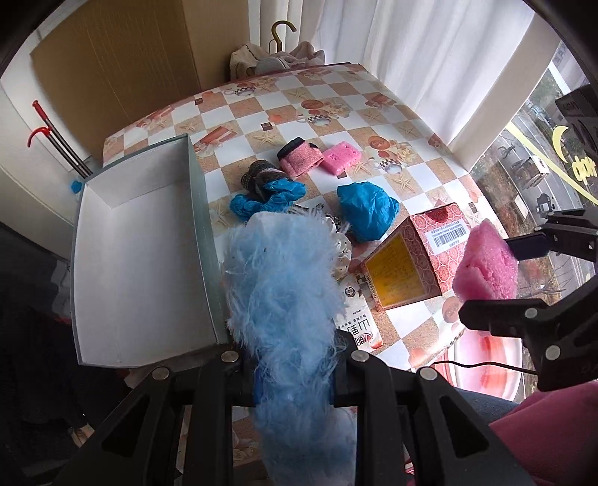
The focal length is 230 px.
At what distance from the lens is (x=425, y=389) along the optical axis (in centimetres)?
5.7

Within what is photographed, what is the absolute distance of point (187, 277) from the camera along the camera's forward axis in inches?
11.96

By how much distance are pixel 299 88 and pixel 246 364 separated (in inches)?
23.52

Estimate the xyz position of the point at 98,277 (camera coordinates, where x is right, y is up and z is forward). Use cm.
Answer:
(-30.1, -3.4, 25.9)

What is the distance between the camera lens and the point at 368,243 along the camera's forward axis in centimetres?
33.9

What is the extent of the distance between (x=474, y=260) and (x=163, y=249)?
0.372 m

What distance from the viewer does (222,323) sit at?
0.758ft

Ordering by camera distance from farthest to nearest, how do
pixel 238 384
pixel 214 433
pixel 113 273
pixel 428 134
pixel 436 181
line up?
pixel 428 134 > pixel 436 181 > pixel 113 273 > pixel 238 384 > pixel 214 433

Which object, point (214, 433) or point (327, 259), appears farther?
point (327, 259)

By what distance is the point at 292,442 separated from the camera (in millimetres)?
63

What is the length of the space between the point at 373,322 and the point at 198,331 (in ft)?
0.734

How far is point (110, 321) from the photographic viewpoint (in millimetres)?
260

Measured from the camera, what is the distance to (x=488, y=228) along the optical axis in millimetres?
116

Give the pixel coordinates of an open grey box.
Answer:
(202, 209)

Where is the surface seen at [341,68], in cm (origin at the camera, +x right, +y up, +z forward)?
(14.7, 56.8, 51.7)

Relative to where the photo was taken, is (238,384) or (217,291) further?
(217,291)

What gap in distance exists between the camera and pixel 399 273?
0.739 ft

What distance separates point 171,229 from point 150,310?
0.130m
